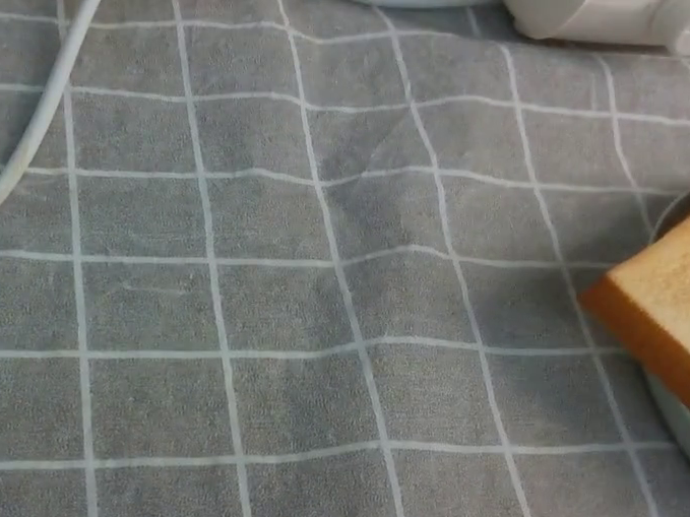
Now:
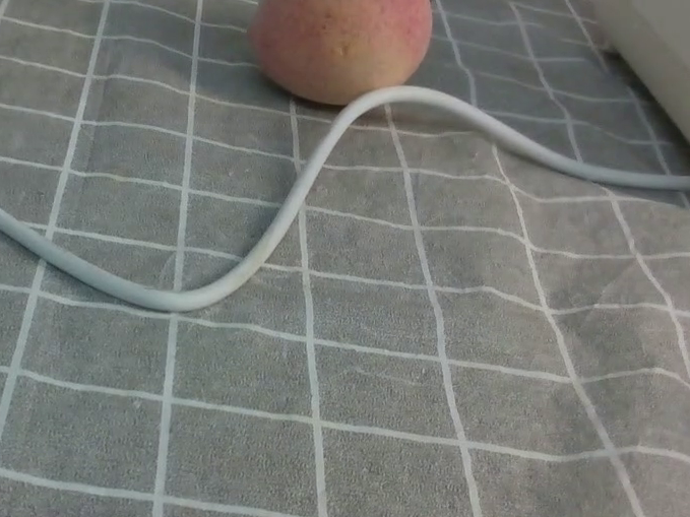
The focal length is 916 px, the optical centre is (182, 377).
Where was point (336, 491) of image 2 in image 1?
[102, 427]
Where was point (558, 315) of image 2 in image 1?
[327, 187]
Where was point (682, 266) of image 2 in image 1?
[453, 113]
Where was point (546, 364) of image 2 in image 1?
[310, 249]
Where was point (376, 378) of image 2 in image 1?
[143, 293]
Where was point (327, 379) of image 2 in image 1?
[94, 302]
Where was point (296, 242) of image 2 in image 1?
[61, 134]
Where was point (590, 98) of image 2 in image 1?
out of view
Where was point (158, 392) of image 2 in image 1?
out of view
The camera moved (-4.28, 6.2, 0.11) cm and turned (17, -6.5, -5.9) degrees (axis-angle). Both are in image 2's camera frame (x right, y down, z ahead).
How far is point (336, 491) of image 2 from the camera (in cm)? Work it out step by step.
In image 1: (102, 427)
Lens distortion: small
Corrected for the turn = (102, 427) rotated by (-17, 6.5, 5.9) degrees = (185, 708)
Shift in y = 708 − 491 = 217 px
Pixels from centre = 708 − 377 = 331 px
Depth = (focal length × move down − pixels from centre × move ahead) ÷ shift = (916 × 6.2 − 331 × 0.11) ÷ 217 = (5679.2 − 36.41) ÷ 217 = 5642.79 ÷ 217 = 26.0 cm
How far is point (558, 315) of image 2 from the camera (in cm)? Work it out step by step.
In image 1: (327, 187)
Lens distortion: small
Corrected for the turn = (327, 187) rotated by (-17, 6.5, 5.9) degrees = (439, 482)
Shift in y = 482 − 315 = 167 px
Pixels from centre = 482 − 377 = 105 px
Depth = (focal length × move down − pixels from centre × move ahead) ÷ shift = (916 × 6.2 − 105 × 0.11) ÷ 167 = (5679.2 − 11.55) ÷ 167 = 5667.65 ÷ 167 = 33.9 cm
